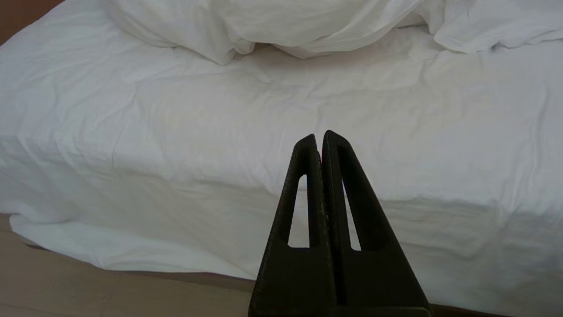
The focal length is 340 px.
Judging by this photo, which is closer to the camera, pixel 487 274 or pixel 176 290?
pixel 487 274

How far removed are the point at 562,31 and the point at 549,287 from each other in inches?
17.52

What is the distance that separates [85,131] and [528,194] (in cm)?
60.1

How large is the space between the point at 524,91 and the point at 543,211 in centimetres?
20.1

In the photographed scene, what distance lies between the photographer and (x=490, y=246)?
1.435 feet

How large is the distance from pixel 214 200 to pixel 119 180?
0.150 meters

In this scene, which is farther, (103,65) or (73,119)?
(103,65)

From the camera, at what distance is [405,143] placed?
450 millimetres

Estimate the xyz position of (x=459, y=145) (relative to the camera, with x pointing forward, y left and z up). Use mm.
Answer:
(441, -233, 17)

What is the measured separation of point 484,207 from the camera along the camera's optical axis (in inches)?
16.17

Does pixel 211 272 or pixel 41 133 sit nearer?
pixel 41 133

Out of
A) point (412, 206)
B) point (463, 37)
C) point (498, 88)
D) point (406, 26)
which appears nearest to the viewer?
point (412, 206)

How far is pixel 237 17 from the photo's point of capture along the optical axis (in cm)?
44.8

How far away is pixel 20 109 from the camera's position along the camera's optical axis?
0.542 meters

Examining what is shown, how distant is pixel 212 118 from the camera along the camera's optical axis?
19.56 inches

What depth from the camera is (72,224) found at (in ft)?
2.138

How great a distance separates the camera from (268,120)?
0.487 metres

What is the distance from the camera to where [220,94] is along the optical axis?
0.527 m

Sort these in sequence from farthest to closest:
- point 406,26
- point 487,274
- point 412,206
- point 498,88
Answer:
point 406,26
point 498,88
point 487,274
point 412,206

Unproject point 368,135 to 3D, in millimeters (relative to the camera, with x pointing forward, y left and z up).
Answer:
(462, -118, 31)

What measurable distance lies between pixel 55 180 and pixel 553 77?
80.6cm

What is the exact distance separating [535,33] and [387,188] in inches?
17.16

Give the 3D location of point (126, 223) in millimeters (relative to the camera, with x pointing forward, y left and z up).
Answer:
(604, 271, -114)
